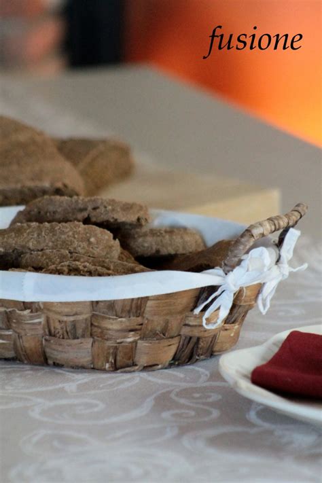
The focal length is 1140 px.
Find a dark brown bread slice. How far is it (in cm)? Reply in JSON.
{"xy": [84, 211], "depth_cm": 88.2}
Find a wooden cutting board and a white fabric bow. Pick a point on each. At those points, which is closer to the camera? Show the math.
Wooden cutting board: pixel (196, 194), depth: about 138.4 cm
White fabric bow: pixel (251, 276), depth: about 79.7 cm
Depths: 79.7 < 138.4
Answer: white fabric bow
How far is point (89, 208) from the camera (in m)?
0.88
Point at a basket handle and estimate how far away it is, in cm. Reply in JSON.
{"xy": [262, 232], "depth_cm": 79.7}
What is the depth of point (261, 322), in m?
0.94
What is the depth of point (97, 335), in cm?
80.6
